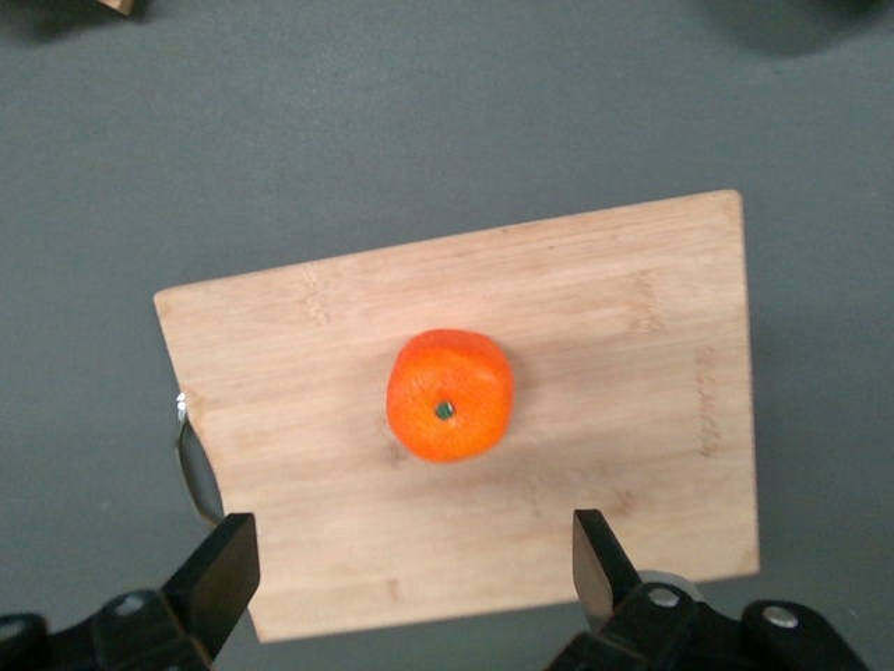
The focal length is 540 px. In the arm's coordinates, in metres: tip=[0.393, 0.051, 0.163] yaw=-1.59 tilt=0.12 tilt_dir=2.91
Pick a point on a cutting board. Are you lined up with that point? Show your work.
Cutting board: at (616, 308)
Spot straight below the gripper: (435, 427)
Gap right in the picture ≈ 0.100 m
Gap up in the picture ≈ 0.050 m
Picture right, in the arm's axes = (cos(yaw), sin(yaw)) = (cos(-1.59), sin(-1.59)) = (-0.019, -1.000)
Picture up, in the arm's axes = (-sin(yaw), cos(yaw)) = (1.000, -0.019)
Move = gap right × picture right + gap up × picture up = 0.100 × (-0.019, -1.000) + 0.050 × (1.000, -0.019) = (0.048, -0.101) m
Goal = tip + move = (0.393, 0.051) + (0.048, -0.101) = (0.441, -0.050) m
Distance to move = √(0.048² + (-0.101)²) = 0.112 m
Lined up (within 0.02 m)? 0.112 ≥ 0.02, so no
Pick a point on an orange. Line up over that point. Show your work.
Orange: at (451, 387)
Spot straight below the gripper: (435, 427)
Gap right in the picture ≈ 0.009 m
Gap up in the picture ≈ 0.020 m
Picture right, in the arm's axes = (cos(yaw), sin(yaw)) = (cos(-1.59), sin(-1.59)) = (-0.019, -1.000)
Picture up, in the arm's axes = (-sin(yaw), cos(yaw)) = (1.000, -0.019)
Move = gap right × picture right + gap up × picture up = 0.009 × (-0.019, -1.000) + 0.020 × (1.000, -0.019) = (0.020, -0.009) m
Goal = tip + move = (0.393, 0.051) + (0.020, -0.009) = (0.413, 0.042) m
Distance to move = √(0.020² + (-0.009)²) = 0.022 m
Lined up before the move (within 0.02 m)? 0.022 ≥ 0.02, so no
